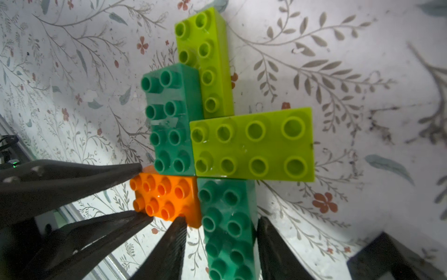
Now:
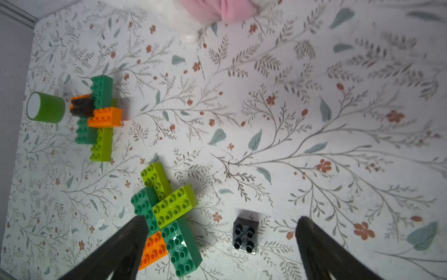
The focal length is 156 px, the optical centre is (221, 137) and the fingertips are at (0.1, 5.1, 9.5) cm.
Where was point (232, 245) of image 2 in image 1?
out of view
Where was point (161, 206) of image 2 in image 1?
[219, 131]
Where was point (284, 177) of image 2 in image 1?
out of view
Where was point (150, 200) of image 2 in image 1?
[189, 103]
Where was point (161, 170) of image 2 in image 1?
[224, 37]
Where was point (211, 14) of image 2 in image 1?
out of view
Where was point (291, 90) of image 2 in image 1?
out of view
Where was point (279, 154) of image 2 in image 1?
out of view
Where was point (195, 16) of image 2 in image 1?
out of view
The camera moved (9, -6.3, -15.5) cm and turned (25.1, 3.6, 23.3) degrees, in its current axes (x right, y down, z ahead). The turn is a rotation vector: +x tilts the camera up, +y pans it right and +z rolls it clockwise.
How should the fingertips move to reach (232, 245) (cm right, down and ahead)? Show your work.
Same point in image 1: out of view, so can't triangulate
Depth: about 21.3 cm
Right of the camera: about 1.5 cm
Down from the camera: about 13.7 cm
From the fingertips = (right, down, depth) - fingertips = (1.5, 13.7, 21.3) - (0.1, 5.1, 9.5) = (1.4, 8.6, 11.8) cm
Is that point where the fingertips would close? no
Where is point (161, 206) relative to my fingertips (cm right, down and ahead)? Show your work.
Same point in image 1: (219, 131)
Lens distortion: small
Corrected for the turn = (219, 131) rotated by (-25.1, -3.6, -23.3) degrees = (221, 205)
Shift in x = 221 - 161 = 60 px
Pixels from centre = 221 - 221 = 0 px
Depth = (focal length * move right - pixels from centre * move ahead) / shift = (156 * 9 - 0 * (-15.5)) / 60 = (1404 - 0) / 60 = 1404 / 60 = 23.4 cm
Right of the camera: about -9.0 cm
Down from the camera: about 9.6 cm
From the fingertips = (right, down, depth) - fingertips = (-9.0, 9.6, 23.4) - (0.1, 5.1, 9.5) = (-9.1, 4.5, 13.9) cm
Is that point where the fingertips would close? no
